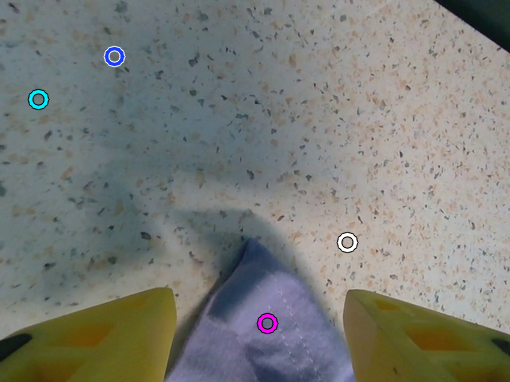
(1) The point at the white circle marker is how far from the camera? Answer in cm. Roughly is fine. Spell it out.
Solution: fourteen centimetres
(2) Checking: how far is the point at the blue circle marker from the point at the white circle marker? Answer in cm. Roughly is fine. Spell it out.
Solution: twelve centimetres
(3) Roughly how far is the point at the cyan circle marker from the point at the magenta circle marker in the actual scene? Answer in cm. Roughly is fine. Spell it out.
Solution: eleven centimetres
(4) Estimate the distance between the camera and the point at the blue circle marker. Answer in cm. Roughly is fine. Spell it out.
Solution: ten centimetres
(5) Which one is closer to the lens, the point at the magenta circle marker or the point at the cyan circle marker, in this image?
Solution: the point at the cyan circle marker
